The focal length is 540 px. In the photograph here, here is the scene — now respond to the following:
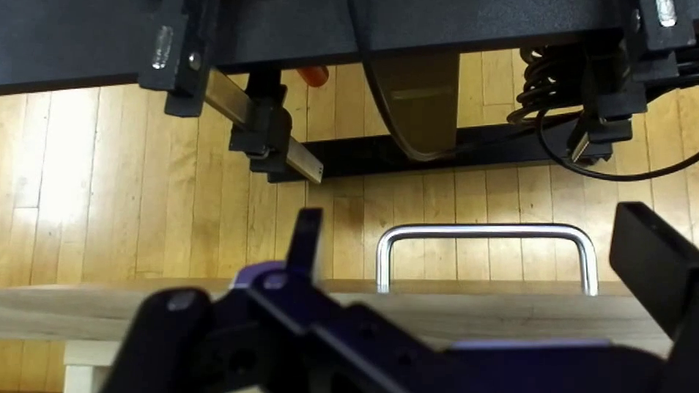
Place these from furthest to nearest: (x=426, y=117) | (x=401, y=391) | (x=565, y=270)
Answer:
(x=565, y=270) > (x=426, y=117) > (x=401, y=391)

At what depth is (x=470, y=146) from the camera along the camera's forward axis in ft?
2.849

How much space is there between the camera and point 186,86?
8.69 inches

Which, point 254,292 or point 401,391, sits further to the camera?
point 254,292

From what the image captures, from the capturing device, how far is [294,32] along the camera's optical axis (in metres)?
0.251

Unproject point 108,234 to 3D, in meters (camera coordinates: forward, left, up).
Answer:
(1.062, 0.467, -0.072)

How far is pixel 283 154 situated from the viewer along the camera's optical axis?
0.324 meters

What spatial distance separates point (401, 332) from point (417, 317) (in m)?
0.116

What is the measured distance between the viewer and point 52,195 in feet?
3.586

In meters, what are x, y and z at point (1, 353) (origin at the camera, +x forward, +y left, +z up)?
(1.073, 0.669, -0.301)

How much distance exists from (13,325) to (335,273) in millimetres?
761

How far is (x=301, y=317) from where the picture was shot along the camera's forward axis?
0.102 m

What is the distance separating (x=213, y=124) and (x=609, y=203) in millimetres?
743

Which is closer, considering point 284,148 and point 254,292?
point 254,292

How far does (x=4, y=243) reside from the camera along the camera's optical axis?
1.096 meters

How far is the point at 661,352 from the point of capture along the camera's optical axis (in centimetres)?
19.3

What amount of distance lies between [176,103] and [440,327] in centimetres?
14.2

